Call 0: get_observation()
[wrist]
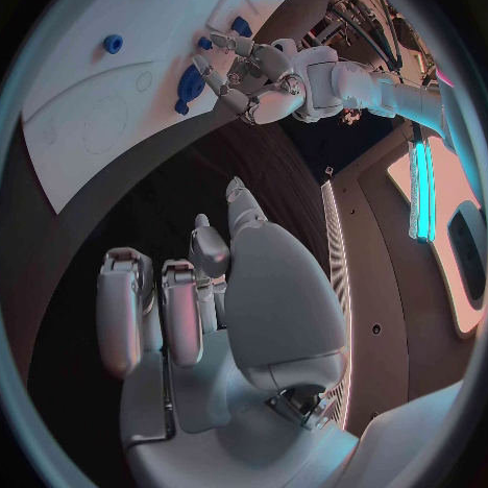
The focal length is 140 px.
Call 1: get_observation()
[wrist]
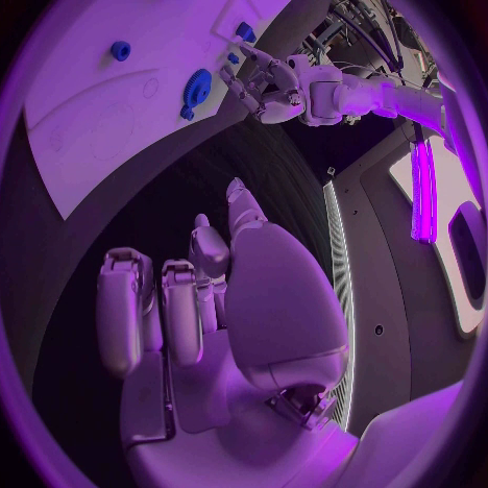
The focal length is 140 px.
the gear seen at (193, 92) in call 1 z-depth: 17.5 cm
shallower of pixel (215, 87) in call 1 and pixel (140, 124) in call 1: pixel (140, 124) in call 1
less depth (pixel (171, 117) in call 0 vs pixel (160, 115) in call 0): pixel (160, 115) in call 0
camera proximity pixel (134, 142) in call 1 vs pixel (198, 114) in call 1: pixel (134, 142) in call 1
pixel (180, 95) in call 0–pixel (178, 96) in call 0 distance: 0.9 cm
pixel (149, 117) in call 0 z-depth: 15.6 cm
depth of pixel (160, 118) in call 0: 18.0 cm
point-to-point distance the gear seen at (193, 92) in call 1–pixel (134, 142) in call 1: 11.8 cm
